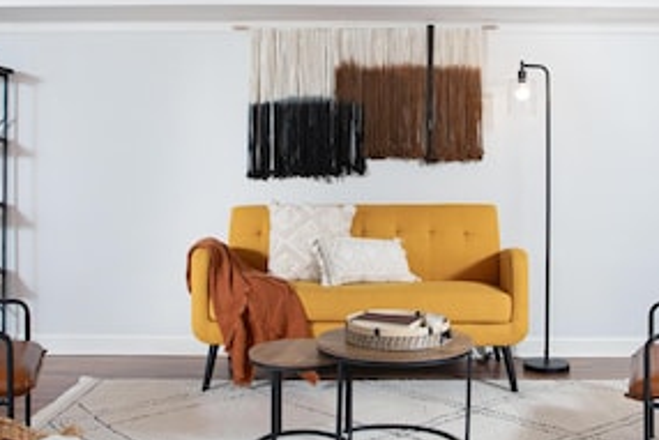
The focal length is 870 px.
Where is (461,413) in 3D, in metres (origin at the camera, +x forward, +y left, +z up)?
(4.05, -0.61, -0.89)

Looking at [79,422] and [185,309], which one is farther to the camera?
[185,309]

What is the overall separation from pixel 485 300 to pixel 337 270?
0.82 meters

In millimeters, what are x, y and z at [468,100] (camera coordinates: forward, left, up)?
(5305, -863, 742)

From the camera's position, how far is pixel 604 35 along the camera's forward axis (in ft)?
17.2

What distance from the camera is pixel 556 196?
17.6 ft

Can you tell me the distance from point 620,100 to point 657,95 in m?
0.23

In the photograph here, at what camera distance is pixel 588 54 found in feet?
17.3

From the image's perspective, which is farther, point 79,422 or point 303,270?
point 303,270

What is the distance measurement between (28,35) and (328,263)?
2.41 meters

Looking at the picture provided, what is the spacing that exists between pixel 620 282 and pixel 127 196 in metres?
3.10

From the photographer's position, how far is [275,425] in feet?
11.0

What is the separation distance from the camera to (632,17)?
500cm

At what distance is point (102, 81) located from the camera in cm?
543

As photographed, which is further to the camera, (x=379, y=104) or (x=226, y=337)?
(x=379, y=104)

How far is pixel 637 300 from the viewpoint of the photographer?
534 centimetres

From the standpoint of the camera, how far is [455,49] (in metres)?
5.31

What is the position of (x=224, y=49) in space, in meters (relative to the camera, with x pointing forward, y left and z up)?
(5.40, 0.65, 1.06)

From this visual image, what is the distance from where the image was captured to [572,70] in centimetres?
529

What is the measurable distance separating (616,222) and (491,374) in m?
1.30

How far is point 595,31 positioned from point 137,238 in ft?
10.2
